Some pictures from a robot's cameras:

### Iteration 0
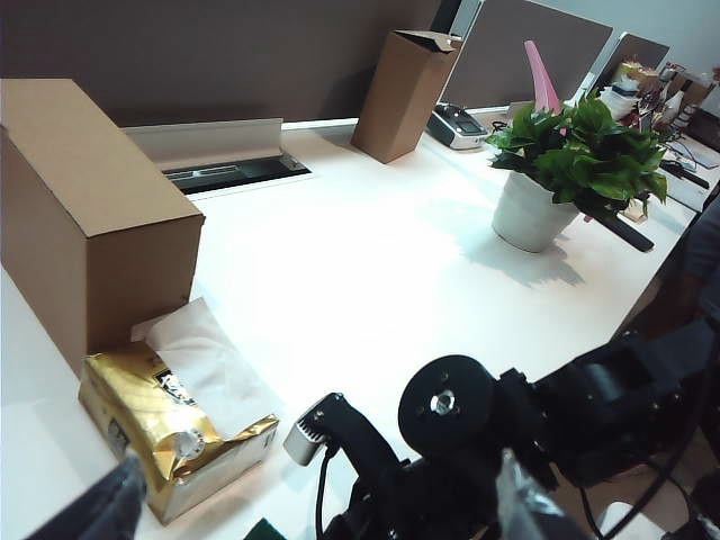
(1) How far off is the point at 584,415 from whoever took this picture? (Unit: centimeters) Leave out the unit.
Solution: 30.9
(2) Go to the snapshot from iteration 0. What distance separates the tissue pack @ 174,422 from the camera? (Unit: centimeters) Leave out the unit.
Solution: 38.7
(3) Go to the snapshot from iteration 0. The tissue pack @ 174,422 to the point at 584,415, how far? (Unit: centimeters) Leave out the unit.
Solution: 28.9

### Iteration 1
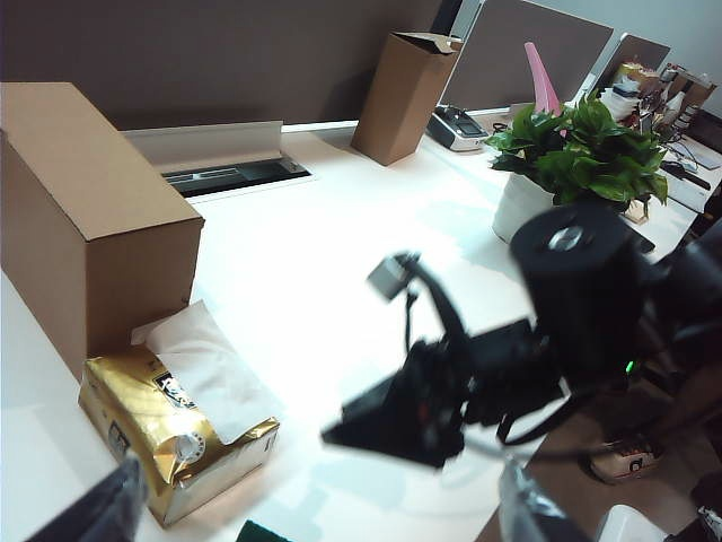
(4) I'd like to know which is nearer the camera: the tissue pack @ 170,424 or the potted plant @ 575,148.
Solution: tissue pack
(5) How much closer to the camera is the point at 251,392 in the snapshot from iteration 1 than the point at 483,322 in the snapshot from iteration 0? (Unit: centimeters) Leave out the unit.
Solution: 29.9
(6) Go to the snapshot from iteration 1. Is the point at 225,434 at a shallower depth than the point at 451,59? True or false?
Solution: True

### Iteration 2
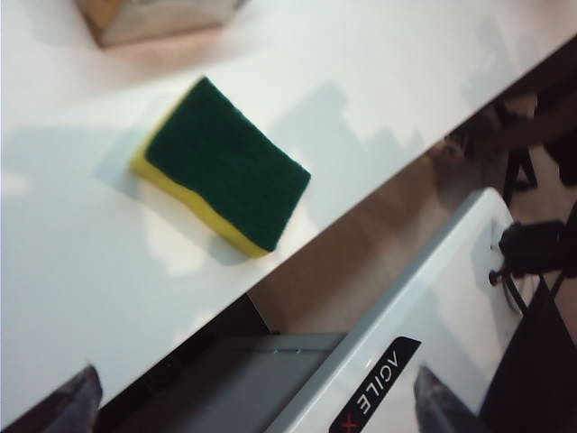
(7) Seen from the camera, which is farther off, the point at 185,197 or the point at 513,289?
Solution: point at 513,289

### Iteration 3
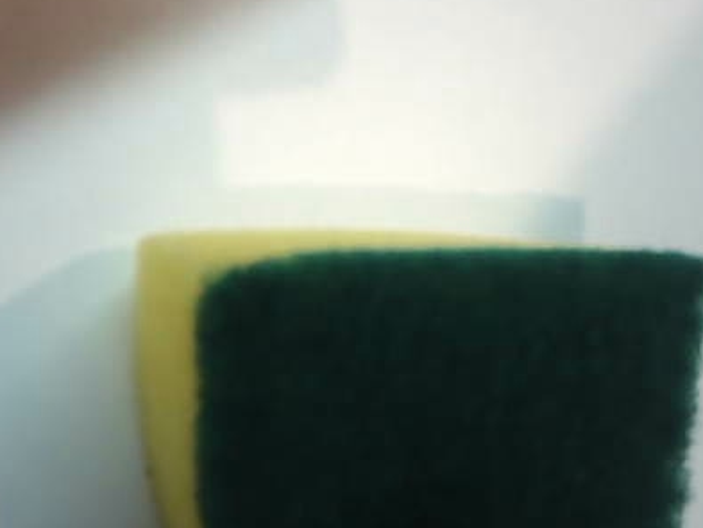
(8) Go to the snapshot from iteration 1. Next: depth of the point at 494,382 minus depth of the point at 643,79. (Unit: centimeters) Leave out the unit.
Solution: -211.4
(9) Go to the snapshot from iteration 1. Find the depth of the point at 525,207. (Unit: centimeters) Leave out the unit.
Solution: 93.6
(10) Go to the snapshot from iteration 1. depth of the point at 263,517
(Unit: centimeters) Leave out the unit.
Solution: 42.1
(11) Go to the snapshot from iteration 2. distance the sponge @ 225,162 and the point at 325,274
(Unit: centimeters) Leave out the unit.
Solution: 105.5
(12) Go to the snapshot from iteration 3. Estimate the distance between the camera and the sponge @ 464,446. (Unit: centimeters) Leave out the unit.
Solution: 10.2
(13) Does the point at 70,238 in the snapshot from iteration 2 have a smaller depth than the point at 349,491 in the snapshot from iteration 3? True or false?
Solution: False
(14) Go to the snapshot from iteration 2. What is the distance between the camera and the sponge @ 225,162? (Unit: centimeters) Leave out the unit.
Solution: 25.6
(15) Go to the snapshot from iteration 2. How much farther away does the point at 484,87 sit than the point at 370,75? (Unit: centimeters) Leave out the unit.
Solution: 14.2
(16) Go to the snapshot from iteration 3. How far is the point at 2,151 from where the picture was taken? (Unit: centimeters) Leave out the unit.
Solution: 8.9
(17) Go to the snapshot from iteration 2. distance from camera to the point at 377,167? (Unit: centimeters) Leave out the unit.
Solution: 38.6
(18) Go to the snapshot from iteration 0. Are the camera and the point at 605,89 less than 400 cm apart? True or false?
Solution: True
